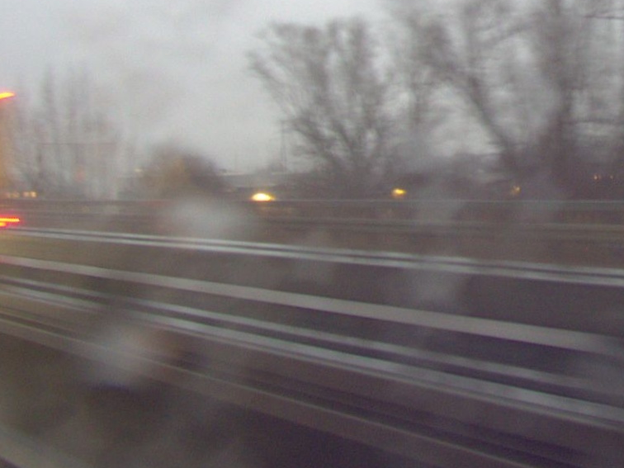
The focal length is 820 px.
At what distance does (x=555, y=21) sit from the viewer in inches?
1794

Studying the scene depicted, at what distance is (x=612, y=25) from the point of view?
4419 cm

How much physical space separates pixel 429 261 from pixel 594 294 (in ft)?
20.1

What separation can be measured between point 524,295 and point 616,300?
1.34m

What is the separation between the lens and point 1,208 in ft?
69.8

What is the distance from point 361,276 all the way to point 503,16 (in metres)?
27.2

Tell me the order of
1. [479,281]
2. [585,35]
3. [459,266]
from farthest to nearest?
[585,35] > [459,266] > [479,281]

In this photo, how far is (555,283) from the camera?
39.9 feet

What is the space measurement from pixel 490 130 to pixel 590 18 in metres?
10.8

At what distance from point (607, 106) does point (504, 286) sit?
27076mm

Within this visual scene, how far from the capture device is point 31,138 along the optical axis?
71.0ft

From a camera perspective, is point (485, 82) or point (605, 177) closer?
point (605, 177)

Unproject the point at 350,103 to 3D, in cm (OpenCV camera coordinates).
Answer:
(304, -948, 6219)

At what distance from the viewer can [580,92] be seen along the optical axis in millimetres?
39119

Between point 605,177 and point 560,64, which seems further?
point 560,64

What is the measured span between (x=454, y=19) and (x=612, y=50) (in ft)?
30.8

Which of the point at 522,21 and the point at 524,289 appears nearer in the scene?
the point at 524,289

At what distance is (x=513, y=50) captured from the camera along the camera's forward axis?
4165cm

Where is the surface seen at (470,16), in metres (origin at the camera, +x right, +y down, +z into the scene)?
(6.89, -9.24, 35.05)

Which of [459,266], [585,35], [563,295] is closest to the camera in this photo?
[563,295]

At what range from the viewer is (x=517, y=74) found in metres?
37.3

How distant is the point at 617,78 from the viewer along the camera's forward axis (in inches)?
1397

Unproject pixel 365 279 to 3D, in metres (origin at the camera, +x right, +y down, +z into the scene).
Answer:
(0.92, 0.73, 13.73)
